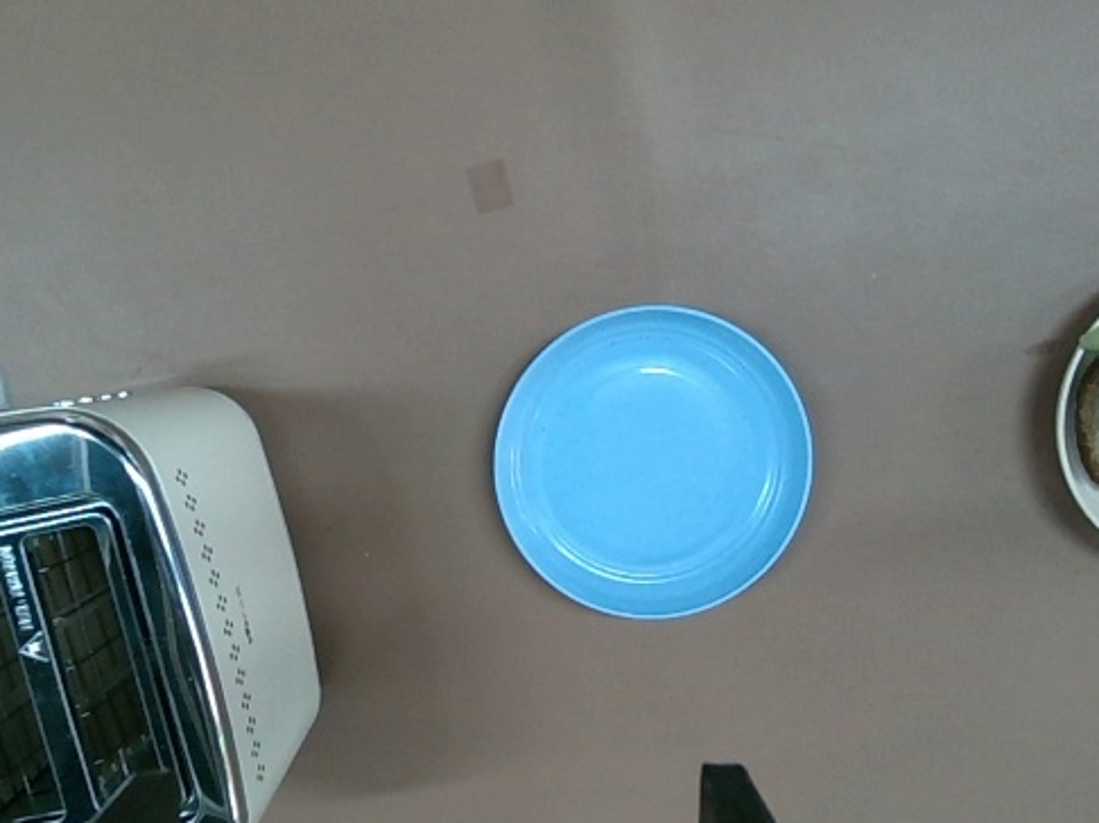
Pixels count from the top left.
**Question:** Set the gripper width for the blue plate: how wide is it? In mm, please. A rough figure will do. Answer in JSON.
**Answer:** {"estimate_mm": 197}

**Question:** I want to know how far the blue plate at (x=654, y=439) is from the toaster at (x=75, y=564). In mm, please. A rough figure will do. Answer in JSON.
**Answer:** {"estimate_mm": 339}

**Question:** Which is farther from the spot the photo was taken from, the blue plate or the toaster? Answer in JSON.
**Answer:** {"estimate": "blue plate"}

